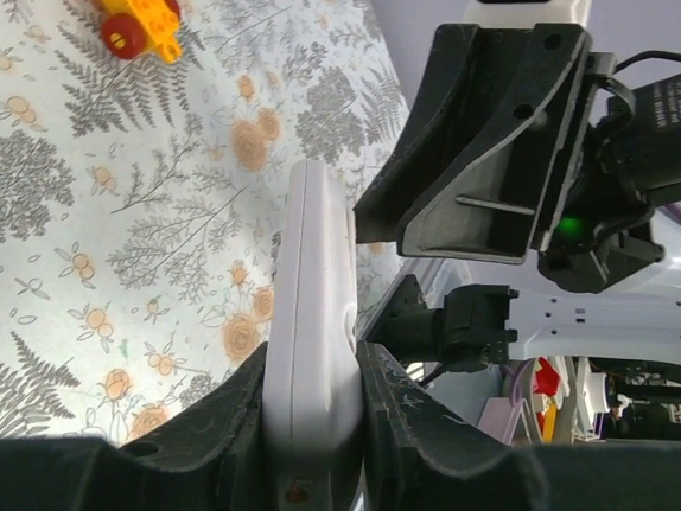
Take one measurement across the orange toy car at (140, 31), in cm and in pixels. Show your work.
Real span: about 4.9 cm
Endpoints: (101, 31), (176, 31)
Apparent span = 176 - 101 = 75 px
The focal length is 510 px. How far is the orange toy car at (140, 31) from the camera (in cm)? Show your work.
Distance = focal length * real span / apparent span = 510 * 4.9 / 75 = 33.3 cm
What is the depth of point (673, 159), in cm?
26.1
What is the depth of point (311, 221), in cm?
14.9
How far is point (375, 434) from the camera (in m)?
0.096
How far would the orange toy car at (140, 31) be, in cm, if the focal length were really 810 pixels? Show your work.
Distance = focal length * real span / apparent span = 810 * 4.9 / 75 = 52.9 cm
